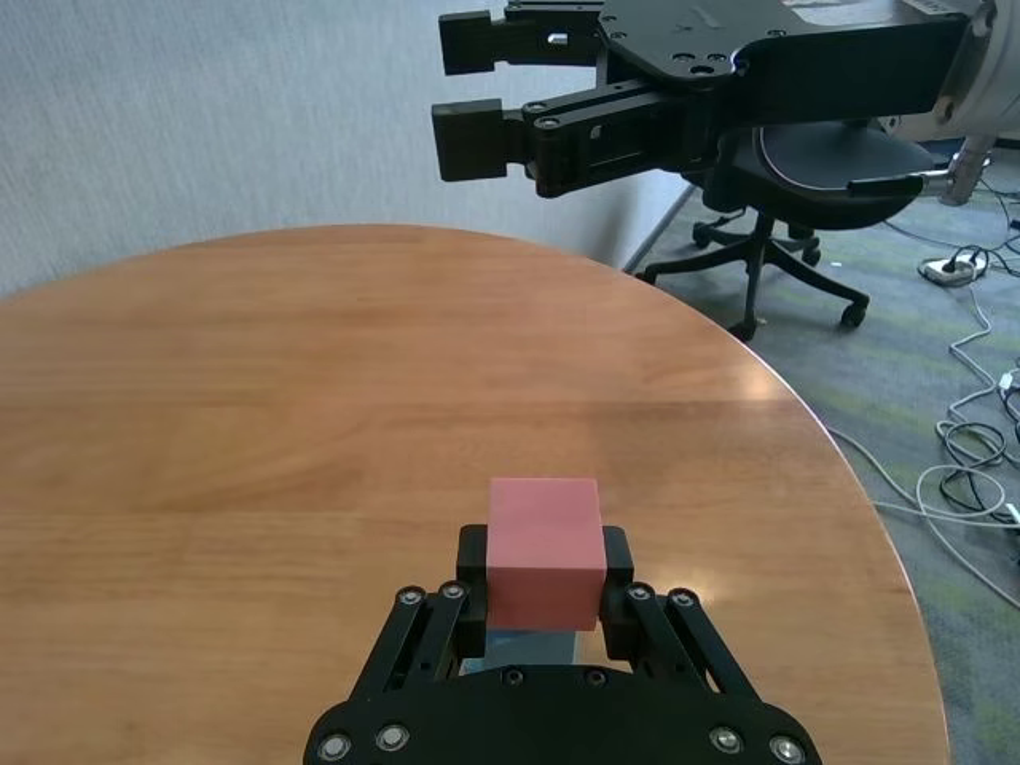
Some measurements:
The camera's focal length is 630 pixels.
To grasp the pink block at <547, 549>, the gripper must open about 2.9 cm.
